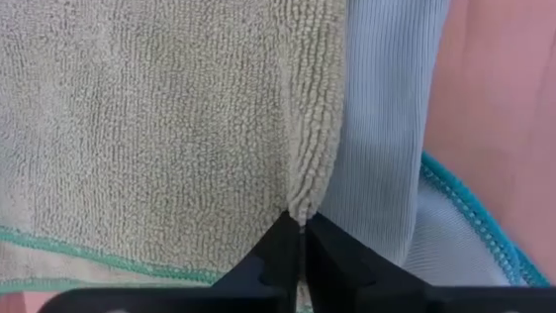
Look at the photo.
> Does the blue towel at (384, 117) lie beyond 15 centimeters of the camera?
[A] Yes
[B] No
[B]
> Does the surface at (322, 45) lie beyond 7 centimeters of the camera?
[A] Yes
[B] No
[A]
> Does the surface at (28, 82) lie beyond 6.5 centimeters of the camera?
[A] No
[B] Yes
[B]
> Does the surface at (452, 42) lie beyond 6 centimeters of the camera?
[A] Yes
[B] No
[A]
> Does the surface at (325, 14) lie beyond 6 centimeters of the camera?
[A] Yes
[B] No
[A]
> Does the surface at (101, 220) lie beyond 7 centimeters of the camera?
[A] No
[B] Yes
[B]
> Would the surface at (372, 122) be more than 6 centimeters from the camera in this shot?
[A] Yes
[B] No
[A]
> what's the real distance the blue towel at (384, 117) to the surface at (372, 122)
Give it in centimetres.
0.4 centimeters
